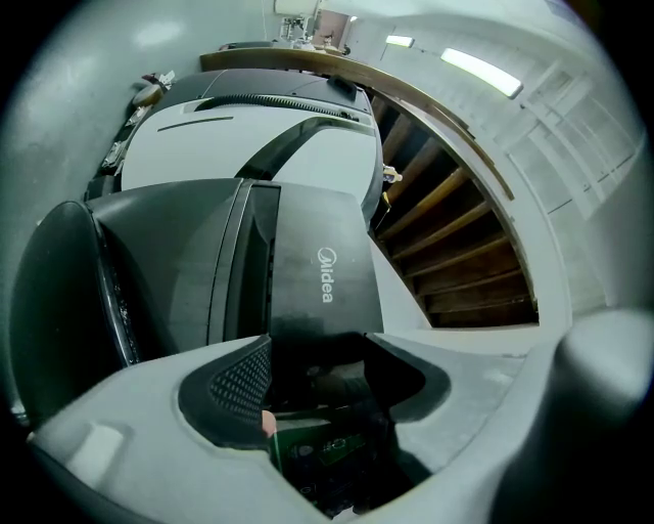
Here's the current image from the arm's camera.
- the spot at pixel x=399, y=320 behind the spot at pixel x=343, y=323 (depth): 161.1 cm
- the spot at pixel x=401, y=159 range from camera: 115.9 cm
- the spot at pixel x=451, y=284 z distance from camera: 126.0 cm
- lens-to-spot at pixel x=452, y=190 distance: 93.7 cm
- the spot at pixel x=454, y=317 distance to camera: 141.6 cm
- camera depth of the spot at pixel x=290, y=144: 33.8 cm
